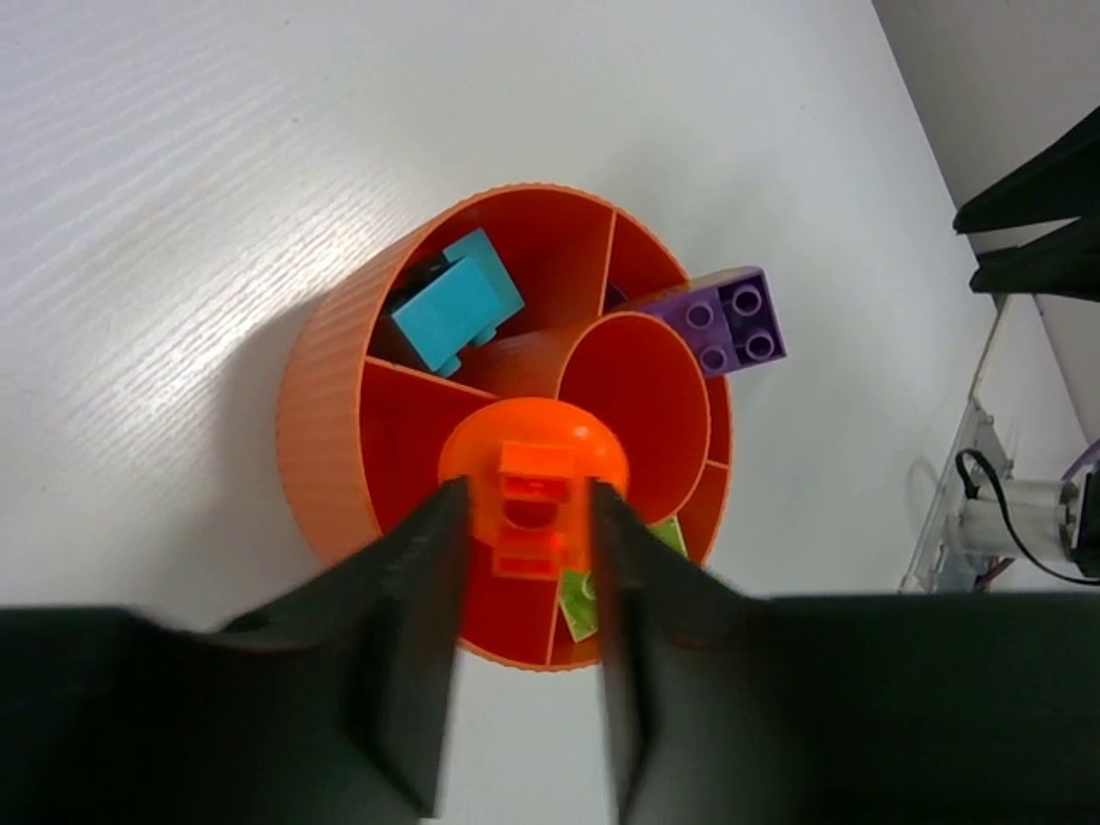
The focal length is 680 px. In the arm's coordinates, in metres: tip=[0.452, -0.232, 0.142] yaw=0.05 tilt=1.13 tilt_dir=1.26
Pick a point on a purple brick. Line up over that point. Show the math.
Purple brick: pixel (731, 320)
Where the gripper would land: (525, 496)
Error right in the picture ≈ 0.097 m
Error up in the picture ≈ 0.060 m
Picture right, in the arm's axes = (cos(yaw), sin(yaw)) = (cos(0.05), sin(0.05)) = (0.999, 0.050)
Picture up, in the arm's axes = (-sin(yaw), cos(yaw)) = (-0.050, 0.999)
Move = error right × picture right + error up × picture up = 0.097 × (0.999, 0.050) + 0.060 × (-0.050, 0.999) = (0.094, 0.065) m
Goal = tip + move = (0.452, -0.232) + (0.094, 0.065) = (0.546, -0.167) m
Distance to move = √(0.094² + 0.065²) = 0.114 m
Lined up to begin with (within 0.02 m)? 0.114 ≥ 0.02, so no
